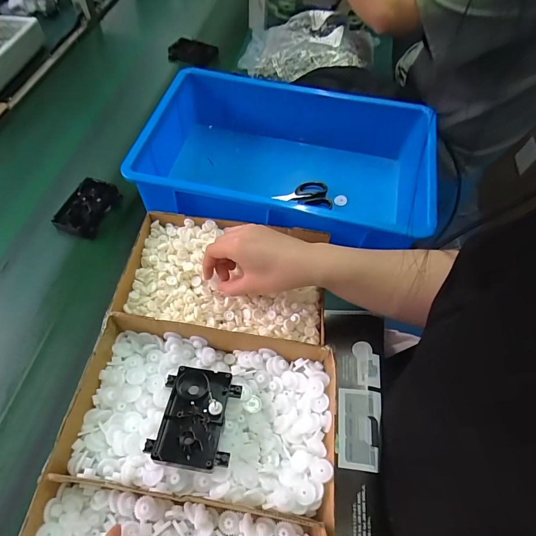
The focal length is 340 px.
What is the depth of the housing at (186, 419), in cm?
34.9
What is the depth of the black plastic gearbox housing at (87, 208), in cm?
54.5
